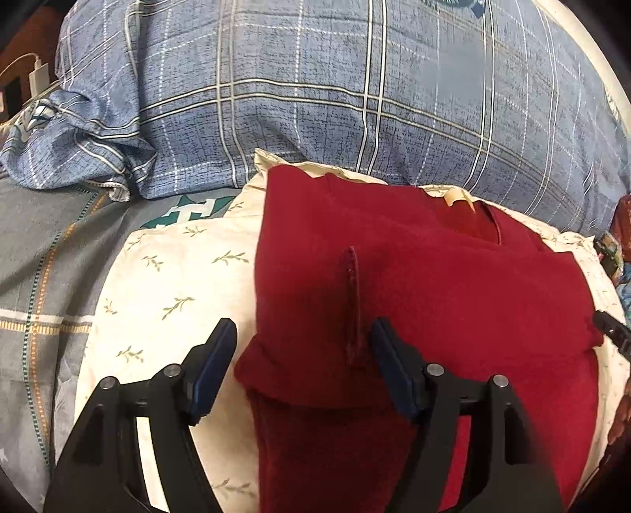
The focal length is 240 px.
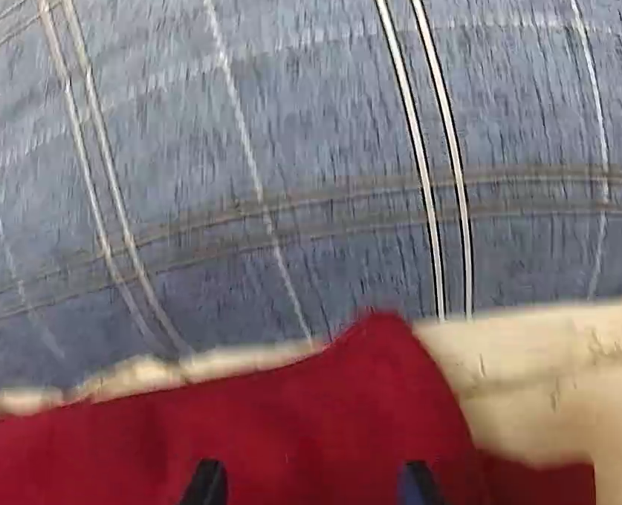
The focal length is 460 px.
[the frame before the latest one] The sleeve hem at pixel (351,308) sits 12.1 cm from the camera.
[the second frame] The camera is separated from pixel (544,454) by 14.9 cm.
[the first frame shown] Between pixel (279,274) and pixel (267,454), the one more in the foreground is pixel (267,454).
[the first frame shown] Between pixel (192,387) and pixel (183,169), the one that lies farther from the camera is pixel (183,169).
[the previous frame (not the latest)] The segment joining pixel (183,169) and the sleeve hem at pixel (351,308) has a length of 24.6 cm.
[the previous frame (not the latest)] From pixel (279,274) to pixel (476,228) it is 20.0 cm.
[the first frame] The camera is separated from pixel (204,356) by 8.1 cm.
